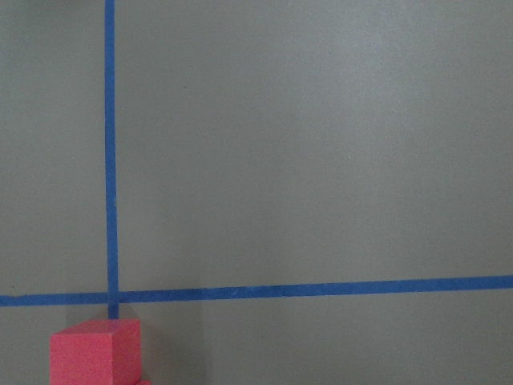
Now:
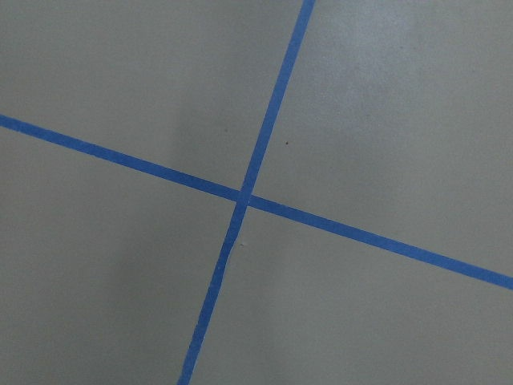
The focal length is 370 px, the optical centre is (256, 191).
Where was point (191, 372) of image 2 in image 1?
out of view
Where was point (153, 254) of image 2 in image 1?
out of view
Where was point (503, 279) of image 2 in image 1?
out of view
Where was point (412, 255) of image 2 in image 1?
out of view
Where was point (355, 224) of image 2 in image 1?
out of view
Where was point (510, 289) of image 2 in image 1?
out of view
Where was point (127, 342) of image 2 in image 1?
out of view
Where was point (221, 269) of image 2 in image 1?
out of view
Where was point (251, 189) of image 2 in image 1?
out of view
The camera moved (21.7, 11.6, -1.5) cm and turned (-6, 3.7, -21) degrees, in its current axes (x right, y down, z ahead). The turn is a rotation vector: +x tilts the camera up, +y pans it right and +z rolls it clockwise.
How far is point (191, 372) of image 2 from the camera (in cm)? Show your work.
In image 1: out of view, so can't triangulate
Depth ≈ 32.0 cm
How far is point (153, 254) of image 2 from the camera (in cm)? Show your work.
In image 1: out of view, so can't triangulate
Depth ≈ 32.5 cm
